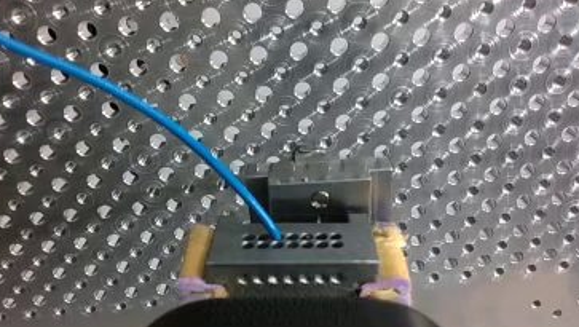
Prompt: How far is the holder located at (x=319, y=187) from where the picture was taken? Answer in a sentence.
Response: The depth of the holder located at (x=319, y=187) is 12.3 cm.

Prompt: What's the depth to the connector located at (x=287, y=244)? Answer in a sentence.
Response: Looking through the camera, the connector located at (x=287, y=244) is about 11.3 cm away.

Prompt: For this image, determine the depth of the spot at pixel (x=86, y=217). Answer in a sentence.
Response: The spot at pixel (x=86, y=217) is at a depth of 27.6 cm.

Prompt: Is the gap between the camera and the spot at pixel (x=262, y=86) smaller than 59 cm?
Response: Yes

